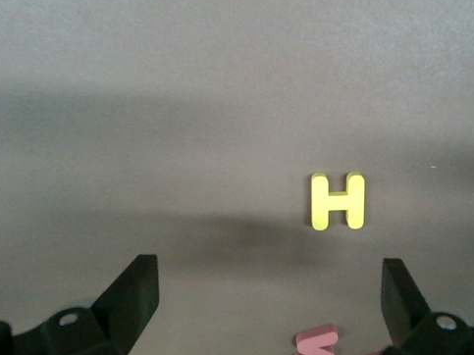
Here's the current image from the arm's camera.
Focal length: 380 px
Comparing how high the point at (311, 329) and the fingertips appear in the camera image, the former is lower.
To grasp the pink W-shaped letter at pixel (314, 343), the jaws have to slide right.
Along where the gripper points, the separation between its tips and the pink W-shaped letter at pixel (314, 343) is 57 millimetres.
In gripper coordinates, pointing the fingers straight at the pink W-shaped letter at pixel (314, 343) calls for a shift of 22 millimetres to the right and 70 millimetres down.
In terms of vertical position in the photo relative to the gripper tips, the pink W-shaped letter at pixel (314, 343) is further down.
